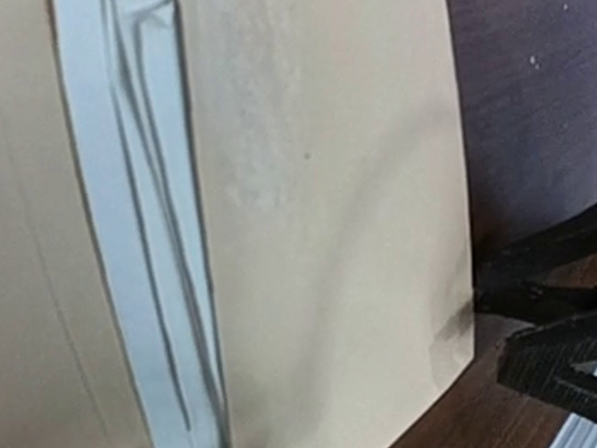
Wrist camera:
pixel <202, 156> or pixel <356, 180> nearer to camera pixel <202, 156>
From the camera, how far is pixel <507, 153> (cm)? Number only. 17.4
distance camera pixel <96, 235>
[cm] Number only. 7.9
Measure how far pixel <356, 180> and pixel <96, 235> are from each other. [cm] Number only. 5.9
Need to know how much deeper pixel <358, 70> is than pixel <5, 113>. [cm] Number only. 5.0
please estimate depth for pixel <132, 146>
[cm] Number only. 8.1
